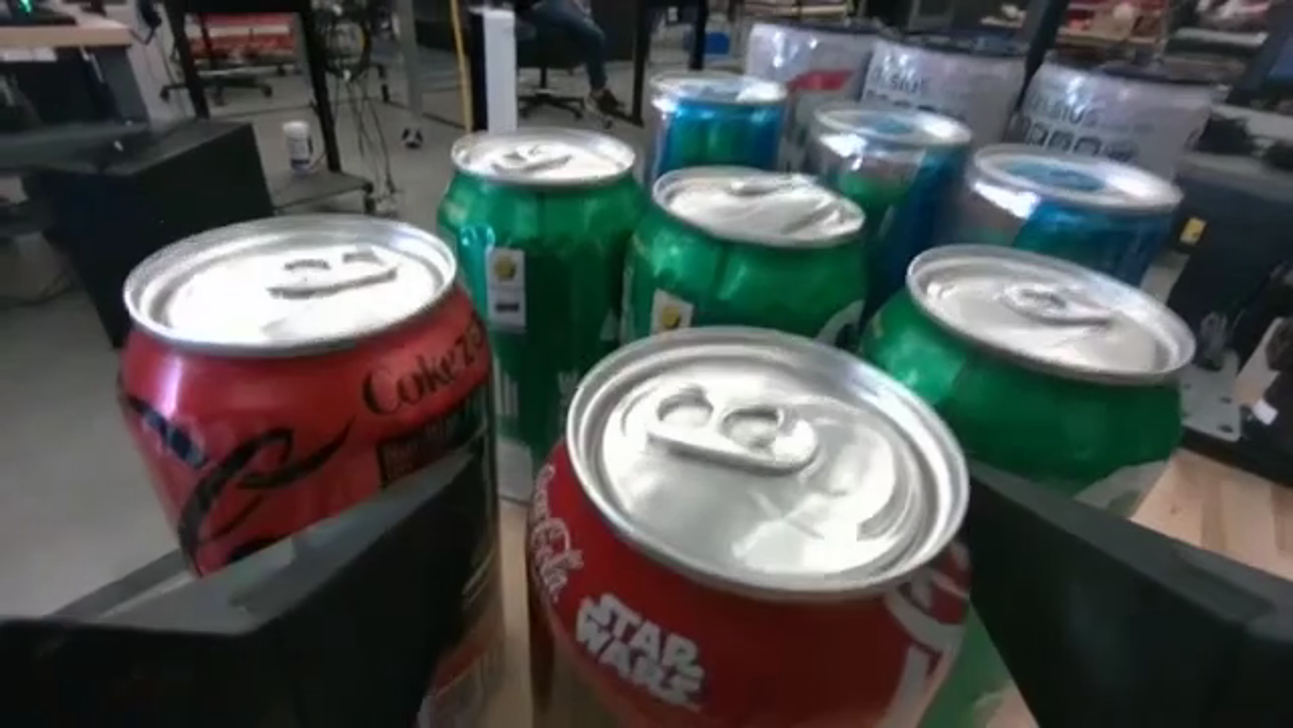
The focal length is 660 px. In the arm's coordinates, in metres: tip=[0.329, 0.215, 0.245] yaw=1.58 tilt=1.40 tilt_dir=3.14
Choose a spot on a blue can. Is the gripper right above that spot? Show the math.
Blue can: pixel (716, 118)
Where the gripper would land: (712, 484)
Error right in the image ~ 0.009 m
Error up in the image ~ 0.158 m
Image right, in the arm's axes = (cos(yaw), sin(yaw)) = (cos(1.58), sin(1.58)) = (-0.009, 1.000)
Image up, in the arm's axes = (-sin(yaw), cos(yaw)) = (-1.000, -0.009)
Move = error right * image right + error up * image up = 0.009 * (-0.009, 1.000) + 0.158 * (-1.000, -0.009) = (-0.158, 0.008) m
New position = tip + move = (0.329, 0.215) + (-0.158, 0.008) = (0.171, 0.223) m
Length of the move = sqrt((-0.158)**2 + 0.008**2) = 0.158 m
Lined up (within 0.02 m)? 0.158 >= 0.02, so no
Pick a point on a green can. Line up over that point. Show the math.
Green can: pixel (748, 239)
Where the gripper would land: (712, 484)
Error right in the image ~ 0.011 m
Error up in the image ~ 0.062 m
Image right, in the arm's axes = (cos(yaw), sin(yaw)) = (cos(1.58), sin(1.58)) = (-0.009, 1.000)
Image up, in the arm's axes = (-sin(yaw), cos(yaw)) = (-1.000, -0.009)
Move = error right * image right + error up * image up = 0.011 * (-0.009, 1.000) + 0.062 * (-1.000, -0.009) = (-0.062, 0.010) m
New position = tip + move = (0.329, 0.215) + (-0.062, 0.010) = (0.267, 0.225) m
Length of the move = sqrt((-0.062)**2 + 0.010**2) = 0.063 m
Lined up before the move (within 0.02 m)? 0.063 >= 0.02, so no
